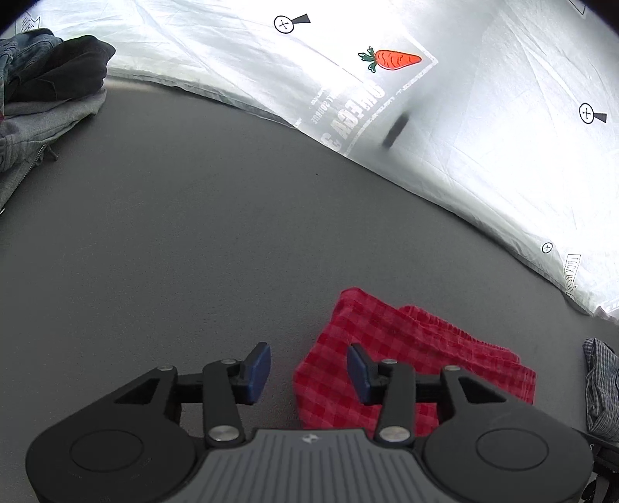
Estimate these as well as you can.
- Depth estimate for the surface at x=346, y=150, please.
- The depth is 15 inches.
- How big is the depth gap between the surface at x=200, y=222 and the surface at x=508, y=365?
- by 2 inches
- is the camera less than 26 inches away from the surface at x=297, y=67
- yes
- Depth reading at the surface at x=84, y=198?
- Roughly 8 inches.
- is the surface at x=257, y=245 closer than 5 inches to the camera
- no
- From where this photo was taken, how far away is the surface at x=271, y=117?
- Roughly 14 inches.
